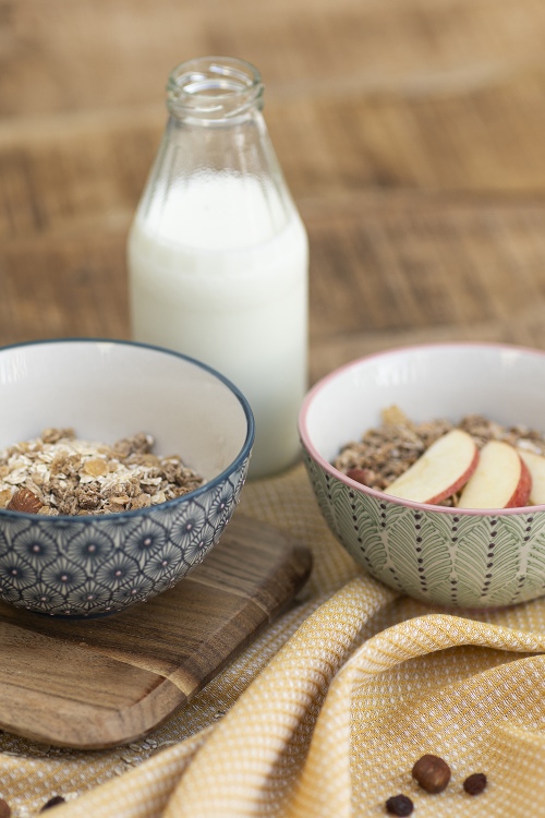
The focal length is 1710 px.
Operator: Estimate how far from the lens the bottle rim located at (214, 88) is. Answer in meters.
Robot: The camera is 0.764 meters from the bottle rim located at (214, 88).
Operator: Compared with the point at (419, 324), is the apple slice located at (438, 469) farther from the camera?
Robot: No
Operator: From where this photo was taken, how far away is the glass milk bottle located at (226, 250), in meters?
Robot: Roughly 0.757 meters from the viewpoint.
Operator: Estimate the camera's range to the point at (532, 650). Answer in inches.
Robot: Close to 26.6 inches.
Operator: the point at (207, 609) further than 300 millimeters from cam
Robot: Yes
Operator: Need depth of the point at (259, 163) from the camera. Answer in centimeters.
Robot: Around 76.5 centimeters.
